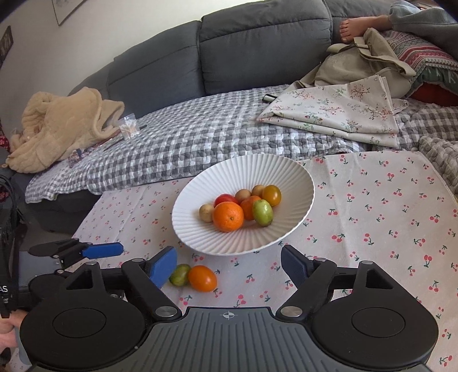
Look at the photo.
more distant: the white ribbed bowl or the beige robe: the beige robe
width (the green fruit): 27 mm
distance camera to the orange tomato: 241 mm
